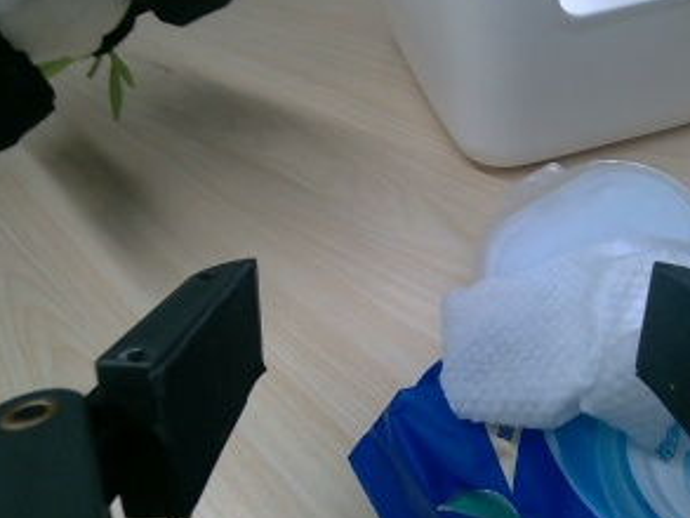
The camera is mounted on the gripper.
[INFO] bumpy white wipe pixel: column 538, row 344
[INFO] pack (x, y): column 655, row 462
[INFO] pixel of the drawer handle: Not found
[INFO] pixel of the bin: column 559, row 74
